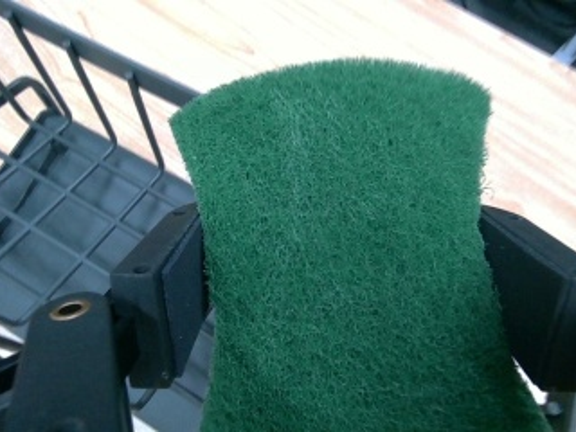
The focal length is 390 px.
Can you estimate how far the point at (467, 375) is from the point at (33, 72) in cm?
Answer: 31.0
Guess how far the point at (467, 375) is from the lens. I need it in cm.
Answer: 7.4
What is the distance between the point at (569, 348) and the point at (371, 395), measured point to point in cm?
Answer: 3.6
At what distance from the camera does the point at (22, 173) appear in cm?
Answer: 18.6
